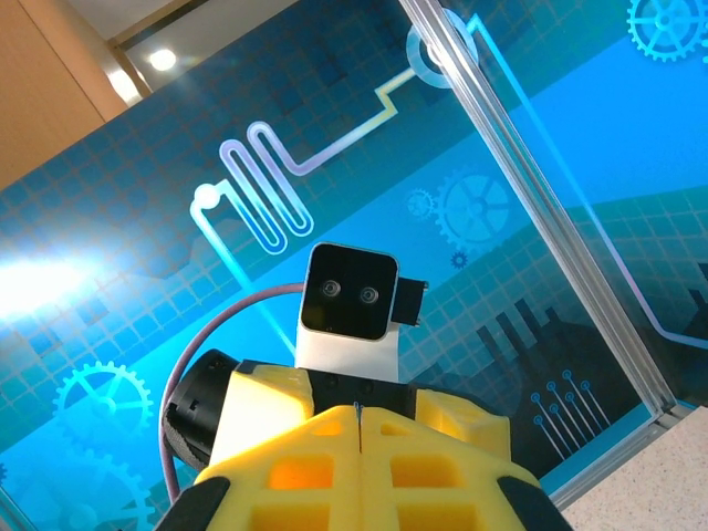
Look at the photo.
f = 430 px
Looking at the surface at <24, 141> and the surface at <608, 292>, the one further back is the surface at <24, 141>.
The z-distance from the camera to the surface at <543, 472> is 80.5 centimeters.
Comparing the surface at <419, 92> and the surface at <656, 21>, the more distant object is the surface at <419, 92>.
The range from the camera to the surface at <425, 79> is 73.7 centimeters.
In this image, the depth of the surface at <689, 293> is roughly 60.2 centimeters.
